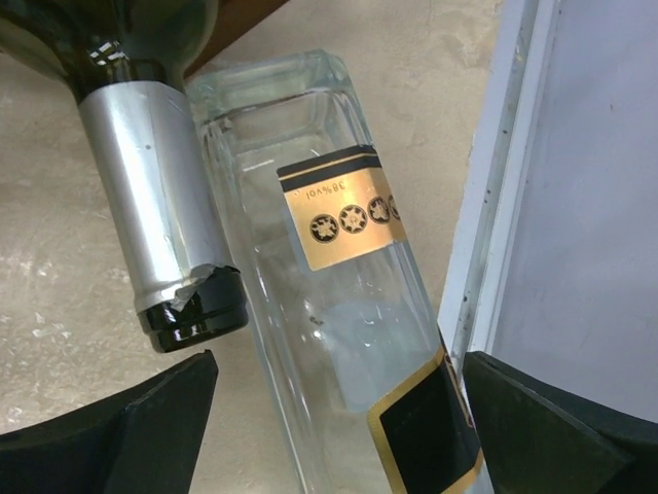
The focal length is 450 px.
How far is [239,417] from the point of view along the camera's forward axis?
0.661 ft

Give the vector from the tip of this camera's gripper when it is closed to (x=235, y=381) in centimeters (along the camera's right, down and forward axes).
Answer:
(-4.5, 2.3, 5.7)

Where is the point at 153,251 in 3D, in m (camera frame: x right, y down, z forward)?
(-0.045, 0.001, 0.117)

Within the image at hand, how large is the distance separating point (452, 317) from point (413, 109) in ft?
0.370

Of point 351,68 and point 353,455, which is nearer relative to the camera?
point 353,455

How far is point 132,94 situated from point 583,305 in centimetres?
20.7

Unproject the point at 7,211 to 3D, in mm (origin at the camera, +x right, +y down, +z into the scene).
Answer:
(-139, -15, 196)

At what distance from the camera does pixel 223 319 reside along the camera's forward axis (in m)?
0.120

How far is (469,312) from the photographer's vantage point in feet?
0.804

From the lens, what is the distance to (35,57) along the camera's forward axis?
0.119 m

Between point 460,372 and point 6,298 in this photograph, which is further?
point 460,372

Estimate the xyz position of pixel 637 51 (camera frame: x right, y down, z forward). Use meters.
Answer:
(0.159, -0.100, 0.222)

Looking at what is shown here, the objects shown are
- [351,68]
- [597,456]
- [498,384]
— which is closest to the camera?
[597,456]

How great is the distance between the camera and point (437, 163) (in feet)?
0.758

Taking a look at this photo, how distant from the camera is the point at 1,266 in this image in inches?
7.63

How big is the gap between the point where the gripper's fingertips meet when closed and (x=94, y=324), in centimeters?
11.7

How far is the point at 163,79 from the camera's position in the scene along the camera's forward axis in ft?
0.403

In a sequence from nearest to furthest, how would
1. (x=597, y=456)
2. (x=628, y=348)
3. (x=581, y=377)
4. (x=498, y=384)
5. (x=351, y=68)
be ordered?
(x=597, y=456) → (x=498, y=384) → (x=628, y=348) → (x=581, y=377) → (x=351, y=68)

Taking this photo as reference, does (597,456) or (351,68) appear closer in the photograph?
(597,456)

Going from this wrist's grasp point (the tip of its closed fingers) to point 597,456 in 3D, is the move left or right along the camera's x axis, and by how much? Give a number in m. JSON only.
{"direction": "right", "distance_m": 0.040}

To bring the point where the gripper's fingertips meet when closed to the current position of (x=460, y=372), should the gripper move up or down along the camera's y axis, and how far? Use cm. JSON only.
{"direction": "down", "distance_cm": 2.9}

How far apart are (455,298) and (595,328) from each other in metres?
0.069

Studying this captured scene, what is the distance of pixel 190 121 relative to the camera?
129 millimetres

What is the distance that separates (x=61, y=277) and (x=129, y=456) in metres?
0.138

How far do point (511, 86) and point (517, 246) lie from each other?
0.313ft

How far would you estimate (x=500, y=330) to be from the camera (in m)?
0.254

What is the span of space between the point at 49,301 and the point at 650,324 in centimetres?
25.0
